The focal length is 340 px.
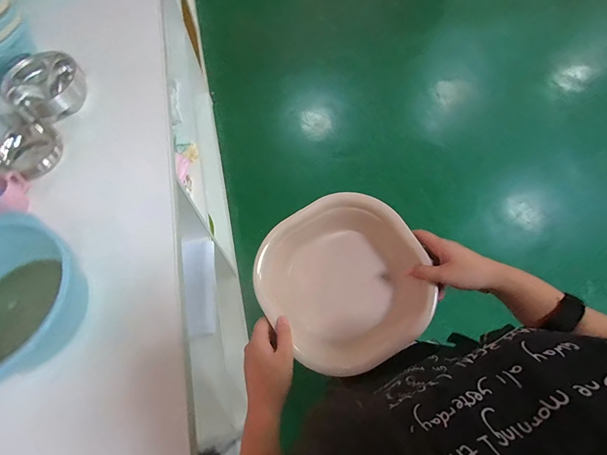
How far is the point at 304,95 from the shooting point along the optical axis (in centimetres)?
263.1

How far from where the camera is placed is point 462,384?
0.862ft

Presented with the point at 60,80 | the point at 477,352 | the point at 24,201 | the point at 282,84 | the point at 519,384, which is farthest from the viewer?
the point at 282,84

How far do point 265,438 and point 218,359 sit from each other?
0.689 meters

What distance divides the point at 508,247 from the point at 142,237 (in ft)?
6.778

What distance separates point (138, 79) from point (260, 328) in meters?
1.225

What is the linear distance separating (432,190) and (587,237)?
90.9cm

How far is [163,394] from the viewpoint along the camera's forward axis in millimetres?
569

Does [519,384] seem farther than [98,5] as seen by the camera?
No

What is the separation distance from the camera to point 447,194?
2.039m

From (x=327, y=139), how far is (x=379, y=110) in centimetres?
40.6

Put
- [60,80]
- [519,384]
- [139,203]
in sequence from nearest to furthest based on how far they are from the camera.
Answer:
[519,384], [60,80], [139,203]

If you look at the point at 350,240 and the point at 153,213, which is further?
the point at 153,213

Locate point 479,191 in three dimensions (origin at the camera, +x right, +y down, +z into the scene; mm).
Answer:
(1061, -218, 2055)

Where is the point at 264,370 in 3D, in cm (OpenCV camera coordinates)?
(-5.1, 18.4, 43.9)

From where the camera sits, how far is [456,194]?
2035 mm

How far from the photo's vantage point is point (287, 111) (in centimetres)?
272.1

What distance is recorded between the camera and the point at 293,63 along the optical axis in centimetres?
256.8

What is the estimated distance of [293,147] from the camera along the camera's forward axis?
2356 mm

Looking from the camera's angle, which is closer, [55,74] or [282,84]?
[55,74]

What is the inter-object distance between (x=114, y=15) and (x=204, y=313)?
3.652 ft

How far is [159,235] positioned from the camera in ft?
3.597

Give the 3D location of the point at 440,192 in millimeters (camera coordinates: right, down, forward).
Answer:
(826, -214, 2050)
